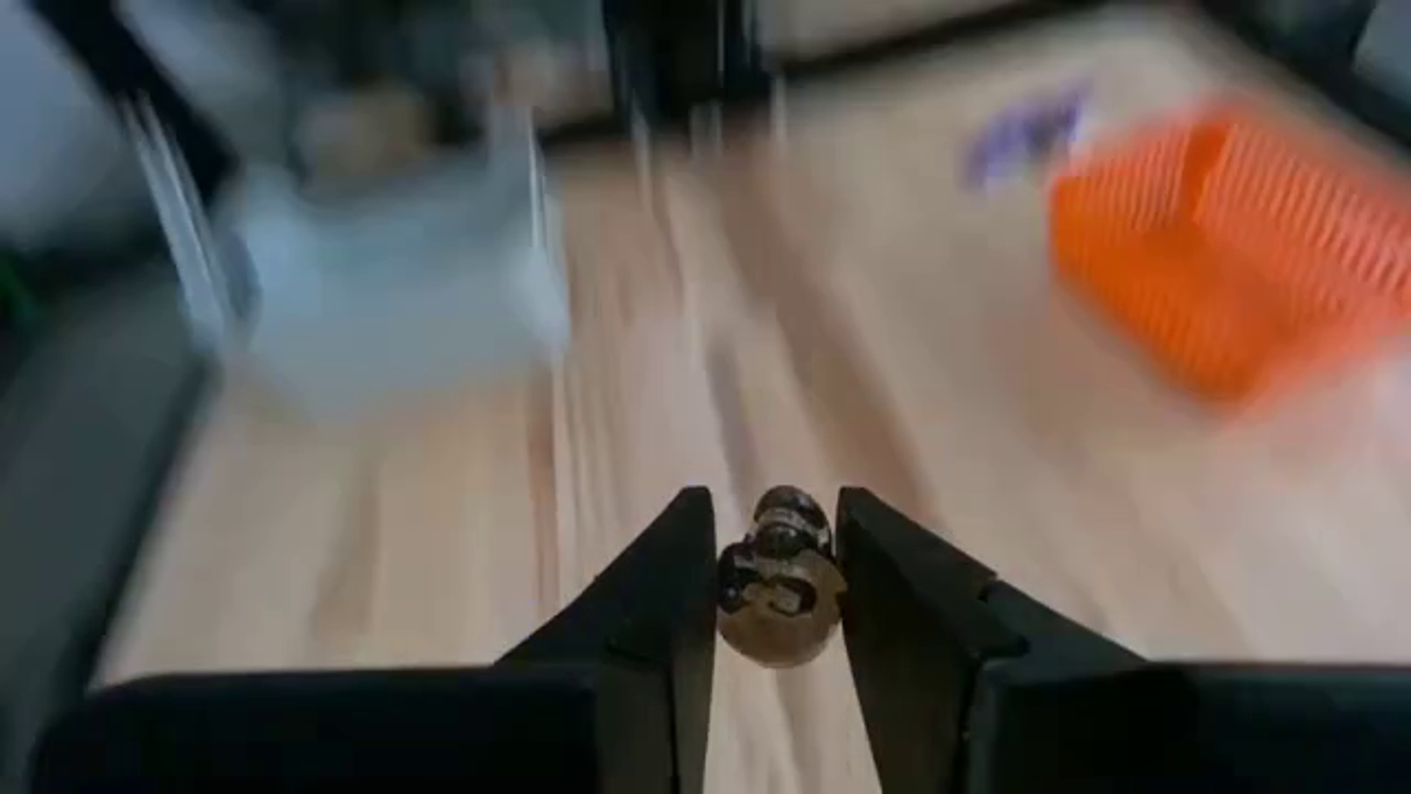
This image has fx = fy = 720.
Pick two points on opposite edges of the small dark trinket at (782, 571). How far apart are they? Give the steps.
True size ~ 2.6 cm
Edges: (778, 667), (786, 486)
Apparent size = sqrt((786 - 778)**2 + (667 - 486)**2) = 181 px
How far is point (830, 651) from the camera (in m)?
0.288
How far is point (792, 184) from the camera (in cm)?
49.7
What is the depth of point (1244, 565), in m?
0.282
